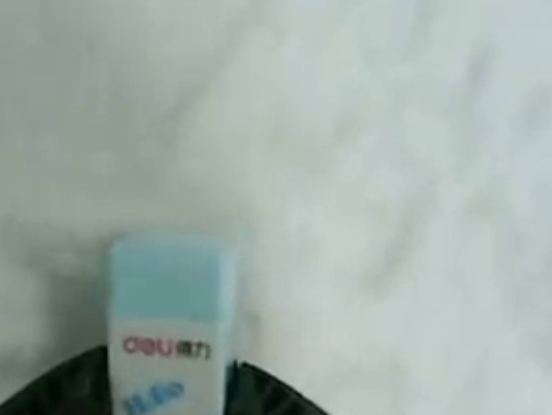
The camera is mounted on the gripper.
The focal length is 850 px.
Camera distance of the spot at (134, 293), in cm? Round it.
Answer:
11 centimeters.
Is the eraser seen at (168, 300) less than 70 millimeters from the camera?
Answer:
no
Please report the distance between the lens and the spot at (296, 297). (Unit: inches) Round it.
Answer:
Approximately 5 inches.
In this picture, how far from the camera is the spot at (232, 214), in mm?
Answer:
Estimated at 127 millimeters.
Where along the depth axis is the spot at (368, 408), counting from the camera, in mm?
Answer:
131 millimeters from the camera.
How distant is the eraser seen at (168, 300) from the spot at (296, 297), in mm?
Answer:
~24 millimeters
